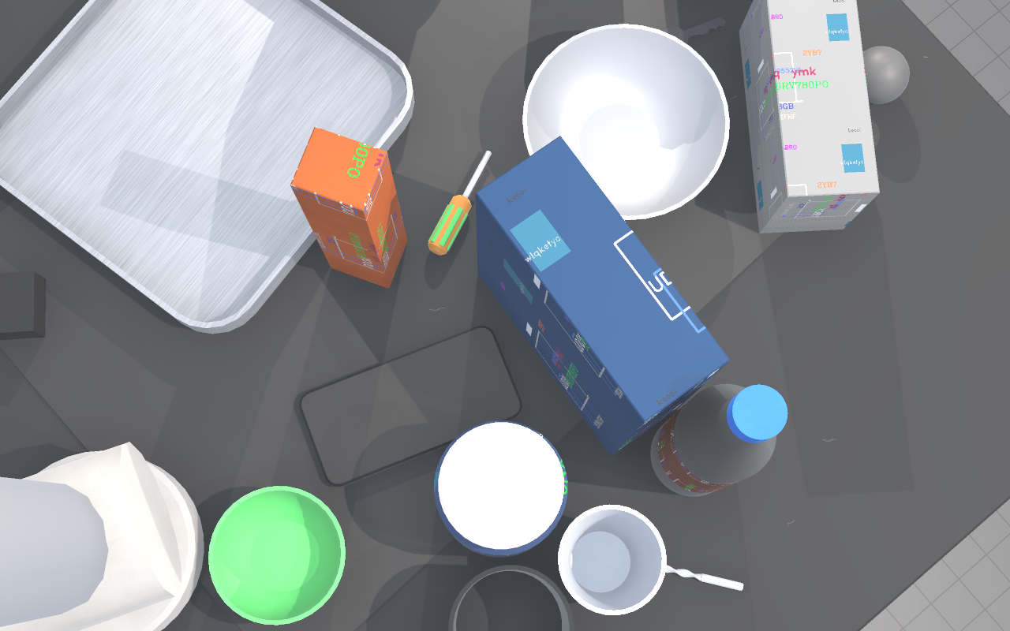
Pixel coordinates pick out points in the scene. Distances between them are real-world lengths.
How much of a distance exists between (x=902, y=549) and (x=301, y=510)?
426 millimetres

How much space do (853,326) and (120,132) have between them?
22.26 inches

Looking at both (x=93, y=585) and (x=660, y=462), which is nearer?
(x=93, y=585)

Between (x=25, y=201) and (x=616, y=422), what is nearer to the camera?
(x=616, y=422)

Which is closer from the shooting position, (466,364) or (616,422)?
(616,422)

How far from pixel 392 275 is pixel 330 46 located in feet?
0.618

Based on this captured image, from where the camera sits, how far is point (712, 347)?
72.1cm

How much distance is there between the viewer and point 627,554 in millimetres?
888

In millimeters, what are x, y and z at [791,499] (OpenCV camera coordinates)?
(205, 132, 901)

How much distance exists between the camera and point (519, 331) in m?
0.923

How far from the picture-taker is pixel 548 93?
36.69 inches

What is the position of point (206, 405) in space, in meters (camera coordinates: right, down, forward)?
(-0.215, 0.065, 0.908)

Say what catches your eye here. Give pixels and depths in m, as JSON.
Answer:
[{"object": "phone", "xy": [409, 405], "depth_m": 0.902}, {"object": "bowl", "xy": [632, 115], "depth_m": 0.955}]

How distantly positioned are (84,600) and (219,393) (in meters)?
0.200

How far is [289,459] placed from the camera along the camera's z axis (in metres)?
0.901

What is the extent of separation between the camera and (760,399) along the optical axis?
0.682 m

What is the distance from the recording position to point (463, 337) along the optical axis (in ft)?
2.995

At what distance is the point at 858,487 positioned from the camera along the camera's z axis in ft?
2.965
